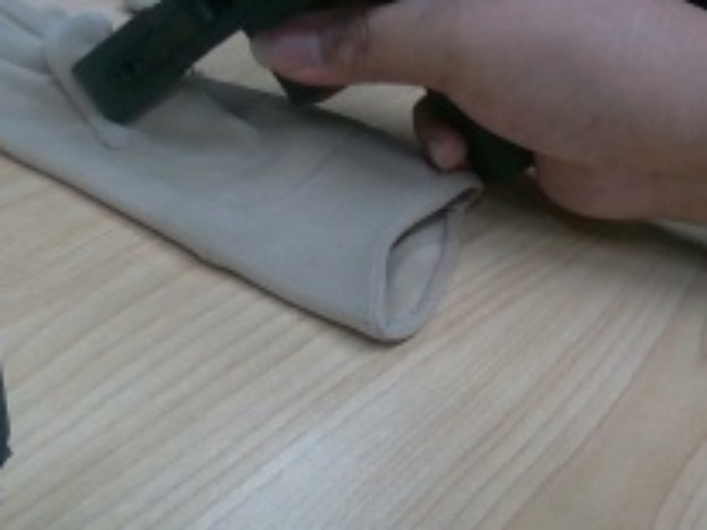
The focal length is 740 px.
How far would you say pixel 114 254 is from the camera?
0.693ft

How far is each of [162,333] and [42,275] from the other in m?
0.042

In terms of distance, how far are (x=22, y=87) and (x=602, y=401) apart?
225 millimetres

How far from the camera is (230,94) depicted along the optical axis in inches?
10.65

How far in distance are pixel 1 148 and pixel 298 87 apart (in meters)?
0.110

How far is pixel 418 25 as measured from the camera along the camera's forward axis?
203 mm

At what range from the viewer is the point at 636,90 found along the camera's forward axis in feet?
0.639

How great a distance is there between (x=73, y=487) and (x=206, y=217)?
0.322 ft

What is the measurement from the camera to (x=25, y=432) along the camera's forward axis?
15.7cm

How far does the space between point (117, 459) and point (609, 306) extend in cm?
14.1

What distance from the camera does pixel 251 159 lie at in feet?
0.816

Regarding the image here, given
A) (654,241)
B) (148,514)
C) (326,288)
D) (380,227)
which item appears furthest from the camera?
(654,241)

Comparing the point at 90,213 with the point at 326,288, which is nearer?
the point at 326,288

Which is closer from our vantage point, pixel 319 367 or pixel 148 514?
pixel 148 514

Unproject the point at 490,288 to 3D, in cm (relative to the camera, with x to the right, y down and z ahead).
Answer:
(3.9, 0.7, 21.6)

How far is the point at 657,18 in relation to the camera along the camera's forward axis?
0.642 feet

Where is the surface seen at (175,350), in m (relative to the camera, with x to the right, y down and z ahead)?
(-0.045, 0.021, 0.183)

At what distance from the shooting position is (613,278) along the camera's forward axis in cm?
22.7

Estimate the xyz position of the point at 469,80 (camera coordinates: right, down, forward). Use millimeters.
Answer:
(31, -50, 204)

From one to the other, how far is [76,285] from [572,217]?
160 millimetres

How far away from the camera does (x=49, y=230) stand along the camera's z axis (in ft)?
0.716

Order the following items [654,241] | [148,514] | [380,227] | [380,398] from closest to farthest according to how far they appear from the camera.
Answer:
[148,514], [380,398], [380,227], [654,241]

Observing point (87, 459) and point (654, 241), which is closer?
point (87, 459)
